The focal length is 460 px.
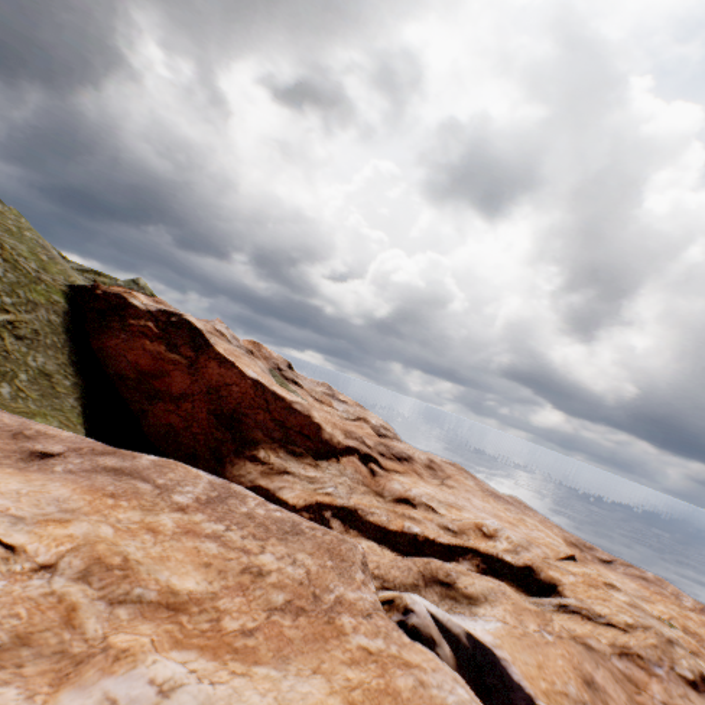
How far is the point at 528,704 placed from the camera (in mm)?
14748

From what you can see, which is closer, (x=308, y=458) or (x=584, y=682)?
(x=584, y=682)

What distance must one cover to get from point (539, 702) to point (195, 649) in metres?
11.5

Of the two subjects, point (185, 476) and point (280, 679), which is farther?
point (185, 476)

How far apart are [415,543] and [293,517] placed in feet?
39.0

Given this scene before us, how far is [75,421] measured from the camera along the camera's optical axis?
94.0ft

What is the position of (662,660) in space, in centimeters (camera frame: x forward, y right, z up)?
(2266, 1607, -1609)

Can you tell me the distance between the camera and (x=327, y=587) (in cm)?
1643

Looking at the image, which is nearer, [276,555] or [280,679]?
[280,679]

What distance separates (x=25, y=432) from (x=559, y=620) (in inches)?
1128

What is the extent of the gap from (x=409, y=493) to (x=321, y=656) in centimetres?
2465

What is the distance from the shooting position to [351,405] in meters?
58.6

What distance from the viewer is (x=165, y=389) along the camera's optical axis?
34.5 metres

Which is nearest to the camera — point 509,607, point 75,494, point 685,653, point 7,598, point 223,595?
point 7,598

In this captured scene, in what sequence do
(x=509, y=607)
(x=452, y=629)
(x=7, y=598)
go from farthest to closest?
(x=509, y=607) → (x=452, y=629) → (x=7, y=598)

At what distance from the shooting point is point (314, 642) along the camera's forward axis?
14.0 m

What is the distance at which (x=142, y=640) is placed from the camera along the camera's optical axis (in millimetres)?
12085

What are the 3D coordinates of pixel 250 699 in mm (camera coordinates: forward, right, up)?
(11344, -2600, -8930)

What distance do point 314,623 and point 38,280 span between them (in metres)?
32.7

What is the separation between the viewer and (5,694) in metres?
9.66

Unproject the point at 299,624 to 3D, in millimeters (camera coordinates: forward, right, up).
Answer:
(14451, -1698, -8864)

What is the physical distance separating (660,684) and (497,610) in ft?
34.3

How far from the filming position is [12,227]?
3794 cm
